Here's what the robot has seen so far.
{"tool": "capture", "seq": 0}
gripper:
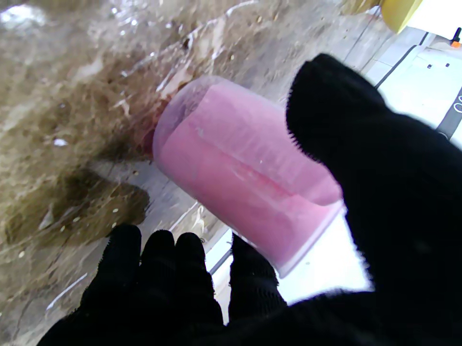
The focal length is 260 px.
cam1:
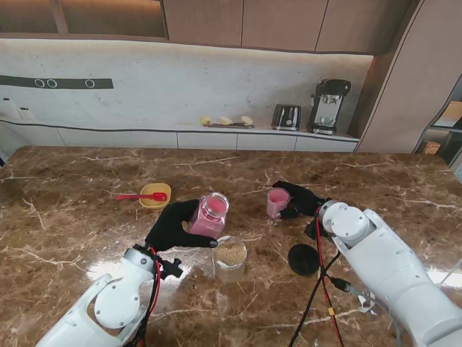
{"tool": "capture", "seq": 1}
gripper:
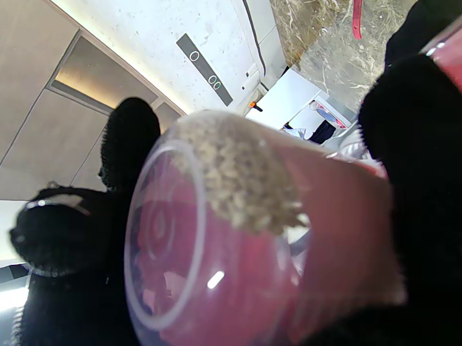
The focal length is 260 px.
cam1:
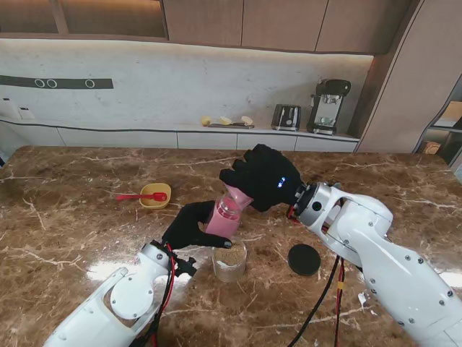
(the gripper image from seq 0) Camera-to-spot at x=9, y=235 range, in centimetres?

The camera sees the spot at x=9, y=235 at a depth of 8 cm.

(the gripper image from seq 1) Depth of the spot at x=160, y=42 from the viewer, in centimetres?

The z-distance from the camera to the spot at x=160, y=42 is 77 cm.

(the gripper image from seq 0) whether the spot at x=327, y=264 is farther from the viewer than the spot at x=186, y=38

Yes.

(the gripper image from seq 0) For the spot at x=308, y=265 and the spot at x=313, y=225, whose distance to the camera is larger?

Seen from the camera, of the spot at x=308, y=265 and the spot at x=313, y=225 the further one is the spot at x=308, y=265.

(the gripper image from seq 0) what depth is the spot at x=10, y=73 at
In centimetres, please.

The spot at x=10, y=73 is at a depth of 6 cm.

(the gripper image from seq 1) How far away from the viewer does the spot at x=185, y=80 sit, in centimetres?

The distance between the lens and the spot at x=185, y=80 is 94 cm.

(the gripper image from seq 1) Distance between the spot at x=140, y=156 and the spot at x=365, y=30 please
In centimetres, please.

The straight-line distance between the spot at x=140, y=156 and the spot at x=365, y=30 is 67 cm.

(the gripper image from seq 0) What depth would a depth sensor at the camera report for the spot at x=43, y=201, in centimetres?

The estimated depth of the spot at x=43, y=201 from the camera is 9 cm.

